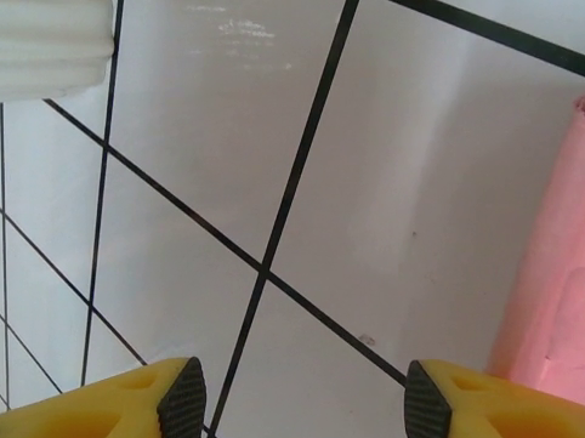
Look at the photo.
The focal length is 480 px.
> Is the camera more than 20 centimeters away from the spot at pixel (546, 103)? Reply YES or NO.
NO.
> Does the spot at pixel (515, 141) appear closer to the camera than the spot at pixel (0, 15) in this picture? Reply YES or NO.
YES.
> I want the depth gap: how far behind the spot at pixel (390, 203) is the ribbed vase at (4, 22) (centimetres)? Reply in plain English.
The ribbed vase at (4, 22) is more remote from the camera than the spot at pixel (390, 203) by 2.3 centimeters.
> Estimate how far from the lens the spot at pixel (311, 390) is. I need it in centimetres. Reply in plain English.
Measured from the camera, the spot at pixel (311, 390) is 17.5 centimeters away.
